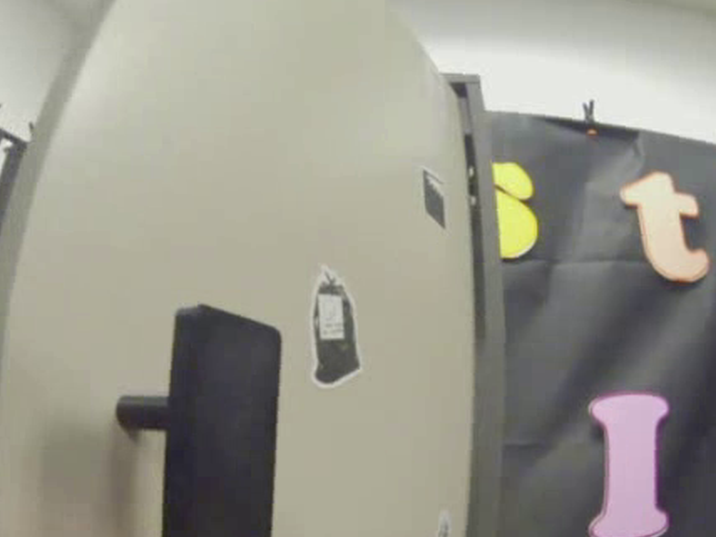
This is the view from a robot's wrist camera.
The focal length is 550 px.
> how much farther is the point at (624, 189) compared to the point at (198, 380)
About 34.5 inches.
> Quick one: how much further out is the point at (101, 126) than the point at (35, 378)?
About 1.3 inches.
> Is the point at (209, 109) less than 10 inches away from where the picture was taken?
Yes.
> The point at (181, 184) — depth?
About 6.7 inches.
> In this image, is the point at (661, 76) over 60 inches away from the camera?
No.
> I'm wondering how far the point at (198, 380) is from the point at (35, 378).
About 1.7 inches.
